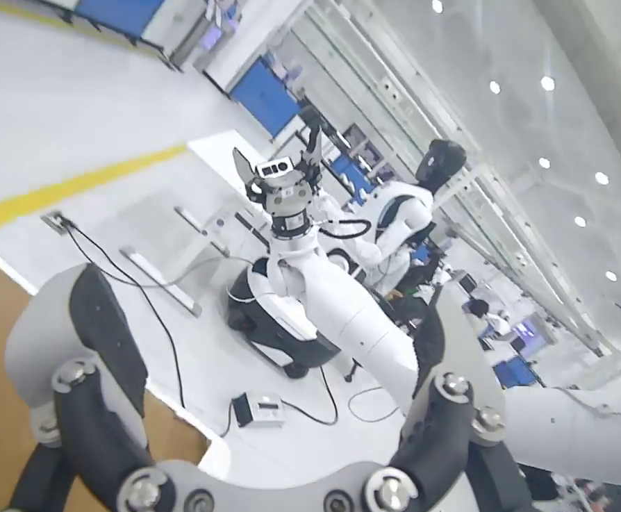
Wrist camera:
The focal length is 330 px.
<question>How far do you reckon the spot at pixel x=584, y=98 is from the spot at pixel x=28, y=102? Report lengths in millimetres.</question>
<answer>8260</answer>
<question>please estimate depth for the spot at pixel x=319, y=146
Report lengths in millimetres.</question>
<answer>484</answer>
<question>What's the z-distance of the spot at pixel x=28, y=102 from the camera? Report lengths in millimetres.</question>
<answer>1656</answer>
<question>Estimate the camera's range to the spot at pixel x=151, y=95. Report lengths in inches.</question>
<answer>129.7</answer>
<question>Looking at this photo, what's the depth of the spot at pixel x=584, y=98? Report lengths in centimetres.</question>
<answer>632.7</answer>
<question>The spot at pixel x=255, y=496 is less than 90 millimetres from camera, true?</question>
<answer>yes</answer>
